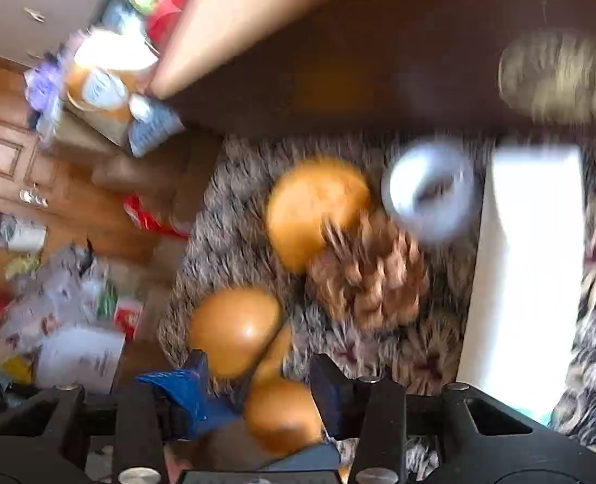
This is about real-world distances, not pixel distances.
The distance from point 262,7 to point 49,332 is 5.5 feet.
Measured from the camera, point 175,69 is 0.8 feet away.
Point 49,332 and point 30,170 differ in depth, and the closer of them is point 49,332.
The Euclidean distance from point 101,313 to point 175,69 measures 5.9 feet.
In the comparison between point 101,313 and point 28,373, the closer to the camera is point 28,373.
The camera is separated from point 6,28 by 4.4 feet.
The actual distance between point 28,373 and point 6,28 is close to 5.4 feet.
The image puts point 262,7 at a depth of 0.9 feet.
